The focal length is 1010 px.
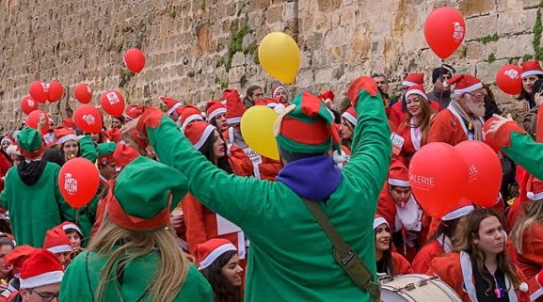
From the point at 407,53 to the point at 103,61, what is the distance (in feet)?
23.2

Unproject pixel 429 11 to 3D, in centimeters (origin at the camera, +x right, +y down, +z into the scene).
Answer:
(147, -130, 973)

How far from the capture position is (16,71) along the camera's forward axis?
1935 centimetres

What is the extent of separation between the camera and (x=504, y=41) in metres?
8.97

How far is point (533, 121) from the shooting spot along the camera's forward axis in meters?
7.26

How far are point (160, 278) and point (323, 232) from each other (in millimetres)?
564

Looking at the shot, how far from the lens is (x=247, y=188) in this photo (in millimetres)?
3236

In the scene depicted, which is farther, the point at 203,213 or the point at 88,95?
the point at 88,95

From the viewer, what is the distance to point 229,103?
887 centimetres

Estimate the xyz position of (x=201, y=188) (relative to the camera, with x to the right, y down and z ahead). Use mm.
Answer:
(-226, 122, 3258)

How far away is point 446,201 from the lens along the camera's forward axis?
511 centimetres

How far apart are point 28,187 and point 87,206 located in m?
0.53

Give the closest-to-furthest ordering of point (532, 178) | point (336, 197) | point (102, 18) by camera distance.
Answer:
point (336, 197) < point (532, 178) < point (102, 18)

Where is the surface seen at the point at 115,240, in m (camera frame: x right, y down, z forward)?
(-0.48, 0.27, 3.04)

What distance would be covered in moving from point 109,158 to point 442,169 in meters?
3.89

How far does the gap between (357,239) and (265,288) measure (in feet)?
1.14

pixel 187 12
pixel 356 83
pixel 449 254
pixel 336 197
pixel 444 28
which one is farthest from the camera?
pixel 187 12

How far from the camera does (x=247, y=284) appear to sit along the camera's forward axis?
3.50 m

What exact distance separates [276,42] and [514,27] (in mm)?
2893

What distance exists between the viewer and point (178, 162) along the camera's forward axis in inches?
132

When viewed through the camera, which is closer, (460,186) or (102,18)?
(460,186)

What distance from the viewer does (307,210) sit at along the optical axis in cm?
322

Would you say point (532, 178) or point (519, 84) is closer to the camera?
point (532, 178)
